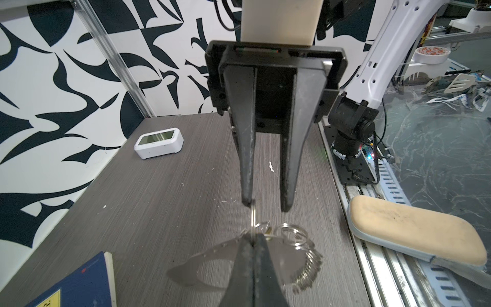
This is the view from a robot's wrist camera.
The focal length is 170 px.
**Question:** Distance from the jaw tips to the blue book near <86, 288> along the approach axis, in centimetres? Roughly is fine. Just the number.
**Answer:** 12

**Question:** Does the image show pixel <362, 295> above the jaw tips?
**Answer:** no

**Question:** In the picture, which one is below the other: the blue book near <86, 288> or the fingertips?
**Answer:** the blue book near <86, 288>

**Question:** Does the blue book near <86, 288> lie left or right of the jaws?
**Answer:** left

